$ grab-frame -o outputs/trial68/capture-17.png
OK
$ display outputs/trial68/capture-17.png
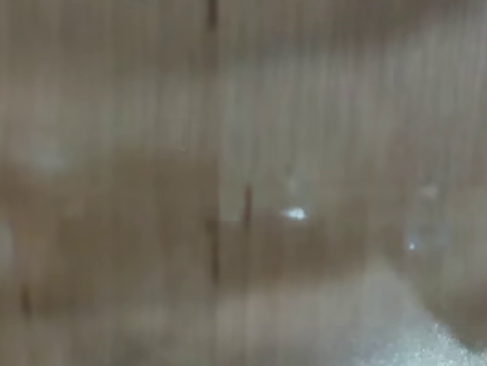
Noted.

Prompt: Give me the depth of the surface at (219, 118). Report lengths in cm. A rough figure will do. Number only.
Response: 16

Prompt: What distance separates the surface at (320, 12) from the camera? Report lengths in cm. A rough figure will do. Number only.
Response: 15

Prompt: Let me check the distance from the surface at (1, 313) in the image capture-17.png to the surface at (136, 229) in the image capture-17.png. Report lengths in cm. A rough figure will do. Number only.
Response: 2

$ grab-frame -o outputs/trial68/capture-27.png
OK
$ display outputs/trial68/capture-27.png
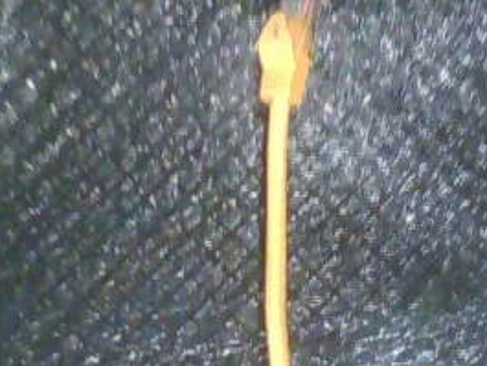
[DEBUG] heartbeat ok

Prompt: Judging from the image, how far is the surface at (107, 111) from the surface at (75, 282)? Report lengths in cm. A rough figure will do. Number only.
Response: 5

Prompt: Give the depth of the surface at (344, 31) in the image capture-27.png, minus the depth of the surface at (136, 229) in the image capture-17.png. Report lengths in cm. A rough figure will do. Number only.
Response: 19

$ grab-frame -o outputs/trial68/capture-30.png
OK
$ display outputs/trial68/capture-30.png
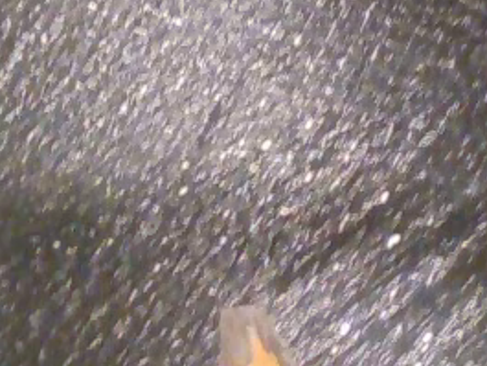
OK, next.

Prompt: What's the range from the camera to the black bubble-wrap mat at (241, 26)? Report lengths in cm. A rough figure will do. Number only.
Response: 40

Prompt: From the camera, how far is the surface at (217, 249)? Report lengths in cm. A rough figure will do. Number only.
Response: 38

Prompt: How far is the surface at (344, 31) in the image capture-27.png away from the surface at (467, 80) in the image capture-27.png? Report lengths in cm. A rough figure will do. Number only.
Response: 4

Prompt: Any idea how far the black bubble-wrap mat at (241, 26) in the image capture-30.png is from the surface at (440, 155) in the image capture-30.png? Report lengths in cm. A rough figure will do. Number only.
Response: 8

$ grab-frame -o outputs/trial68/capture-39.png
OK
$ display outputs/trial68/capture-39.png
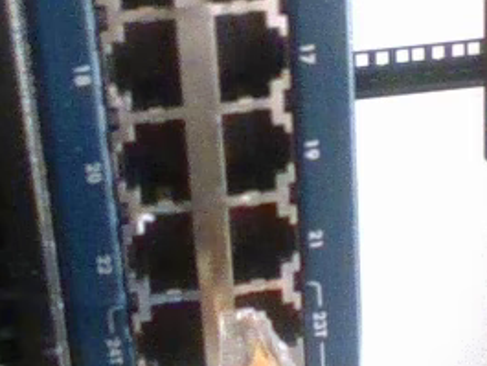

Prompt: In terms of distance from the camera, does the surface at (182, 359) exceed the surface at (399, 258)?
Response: nope

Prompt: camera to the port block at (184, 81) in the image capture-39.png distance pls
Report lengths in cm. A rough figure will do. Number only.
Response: 16

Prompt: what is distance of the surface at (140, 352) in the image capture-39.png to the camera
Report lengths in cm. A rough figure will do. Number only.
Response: 17

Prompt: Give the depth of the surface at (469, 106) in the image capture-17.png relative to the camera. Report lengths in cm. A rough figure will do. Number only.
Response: 16

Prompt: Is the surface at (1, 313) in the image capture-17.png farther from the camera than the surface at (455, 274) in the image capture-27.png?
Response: nope

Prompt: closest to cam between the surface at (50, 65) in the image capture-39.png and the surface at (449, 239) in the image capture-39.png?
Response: surface at (50, 65) in the image capture-39.png

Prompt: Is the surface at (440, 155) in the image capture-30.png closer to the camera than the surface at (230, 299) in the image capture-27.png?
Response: nope

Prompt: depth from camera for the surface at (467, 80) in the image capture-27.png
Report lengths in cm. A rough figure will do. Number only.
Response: 35

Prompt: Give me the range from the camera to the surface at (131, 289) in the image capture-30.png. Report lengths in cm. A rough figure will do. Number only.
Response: 38

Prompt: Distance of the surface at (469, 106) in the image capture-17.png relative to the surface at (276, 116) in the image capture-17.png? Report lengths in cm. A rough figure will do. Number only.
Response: 3

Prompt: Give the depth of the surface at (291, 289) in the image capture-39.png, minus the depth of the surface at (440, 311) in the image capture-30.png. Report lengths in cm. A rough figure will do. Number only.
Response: -21

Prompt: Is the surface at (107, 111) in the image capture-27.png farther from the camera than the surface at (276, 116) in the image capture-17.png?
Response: yep

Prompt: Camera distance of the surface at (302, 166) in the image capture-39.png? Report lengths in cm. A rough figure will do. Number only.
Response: 16

